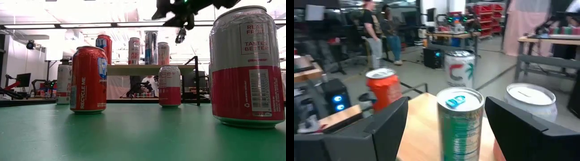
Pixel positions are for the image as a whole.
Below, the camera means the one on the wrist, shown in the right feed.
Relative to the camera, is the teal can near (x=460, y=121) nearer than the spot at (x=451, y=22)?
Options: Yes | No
Yes
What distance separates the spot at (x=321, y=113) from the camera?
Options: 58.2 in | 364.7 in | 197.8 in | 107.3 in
58.2 in
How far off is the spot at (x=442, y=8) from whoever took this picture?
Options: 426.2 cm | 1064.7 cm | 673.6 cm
426.2 cm
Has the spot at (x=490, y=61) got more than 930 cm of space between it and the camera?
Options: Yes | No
No
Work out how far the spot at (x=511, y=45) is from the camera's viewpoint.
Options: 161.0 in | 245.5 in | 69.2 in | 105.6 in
161.0 in
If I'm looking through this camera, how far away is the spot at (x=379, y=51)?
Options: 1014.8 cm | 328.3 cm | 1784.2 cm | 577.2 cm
328.3 cm
